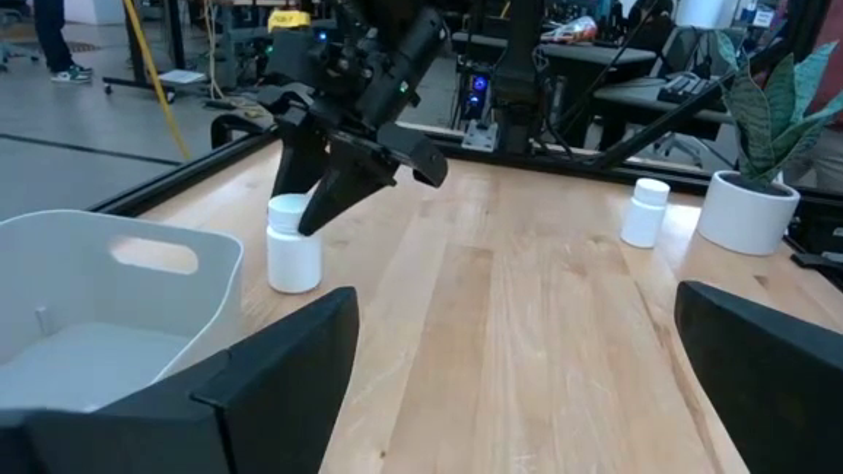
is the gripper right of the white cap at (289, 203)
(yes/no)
yes

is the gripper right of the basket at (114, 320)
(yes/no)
yes

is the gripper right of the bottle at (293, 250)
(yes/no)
yes

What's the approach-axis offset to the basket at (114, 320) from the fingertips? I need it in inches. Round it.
7 inches.

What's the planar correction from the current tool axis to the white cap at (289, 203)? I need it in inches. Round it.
It's 6 inches left and 2 inches down.

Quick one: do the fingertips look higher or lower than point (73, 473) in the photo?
In the photo, the fingertips appear higher than point (73, 473).

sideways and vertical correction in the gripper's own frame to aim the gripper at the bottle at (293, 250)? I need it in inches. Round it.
Move the gripper 6 inches left and 4 inches down.

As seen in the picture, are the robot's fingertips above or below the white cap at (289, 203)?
In the picture, the robot's fingertips are below the white cap at (289, 203).

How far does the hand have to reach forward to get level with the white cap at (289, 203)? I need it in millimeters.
241 millimeters along the approach axis.

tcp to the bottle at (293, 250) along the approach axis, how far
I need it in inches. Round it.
Estimated 9 inches.

